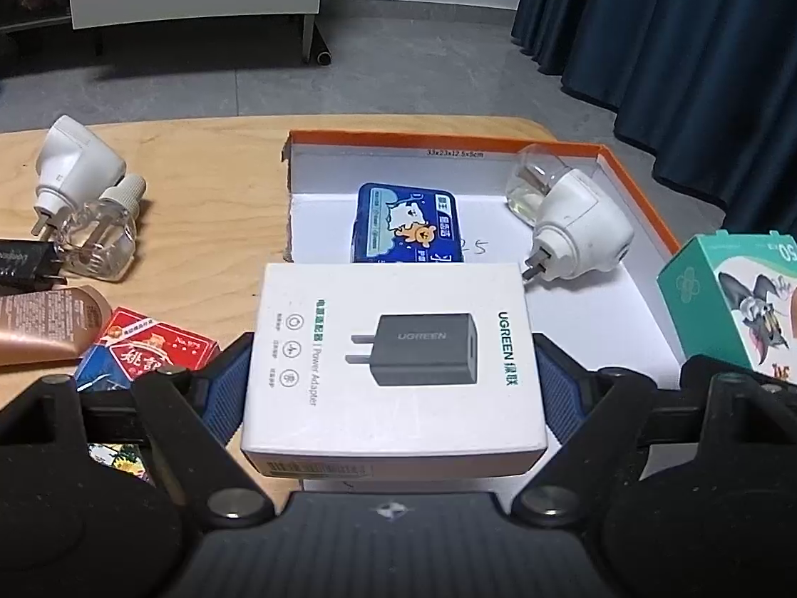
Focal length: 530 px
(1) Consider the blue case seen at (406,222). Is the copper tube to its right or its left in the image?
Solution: left
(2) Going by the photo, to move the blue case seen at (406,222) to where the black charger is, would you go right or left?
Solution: left
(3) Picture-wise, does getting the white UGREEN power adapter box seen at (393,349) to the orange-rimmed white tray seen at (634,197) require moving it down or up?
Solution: up
